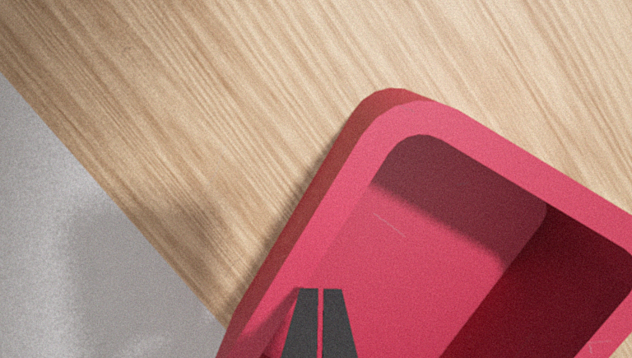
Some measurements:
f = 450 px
1. quick check: the tray at column 450, row 258 or the spot at pixel column 606, row 298 closer to cam?
spot at pixel column 606, row 298
2. Check whether the distance from the camera to the spot at pixel column 569, row 25 is below 0.3 m.
yes
3. How much distance separates the camera from the spot at pixel column 485, row 334? Give it in m.
0.140
4. Depth-wise, how much farther is the spot at pixel column 140, row 268 than the spot at pixel column 603, row 296? Give it in m.
0.052
